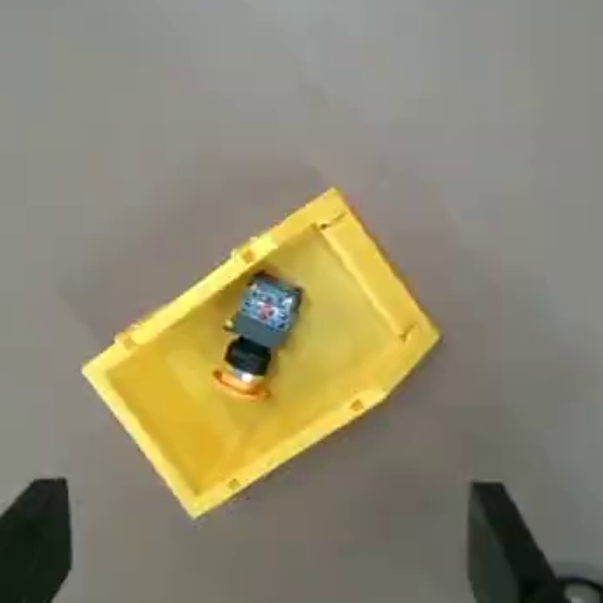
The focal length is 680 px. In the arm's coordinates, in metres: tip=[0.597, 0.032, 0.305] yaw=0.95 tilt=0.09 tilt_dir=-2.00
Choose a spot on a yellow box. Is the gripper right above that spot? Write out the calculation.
Yellow box: at (362, 332)
Spot straight below the gripper: (343, 284)
Offset right in the image: about 0.013 m
Offset up in the image: about -0.031 m
Image right, in the arm's axes = (cos(yaw), sin(yaw)) = (cos(0.95), sin(0.95)) = (0.582, 0.813)
Image up, in the arm's axes = (-sin(yaw), cos(yaw)) = (-0.813, 0.582)
Move = offset right * image right + offset up * image up = 0.013 * (0.582, 0.813) + (-0.031) * (-0.813, 0.582) = (0.033, -0.007) m
Goal = tip + move = (0.597, 0.032) + (0.033, -0.007) = (0.630, 0.025) m
Length of the move = sqrt(0.033^2 + (-0.007)^2) = 0.034 m
Lined up (within 0.02 m)? 0.034 >= 0.02, so no
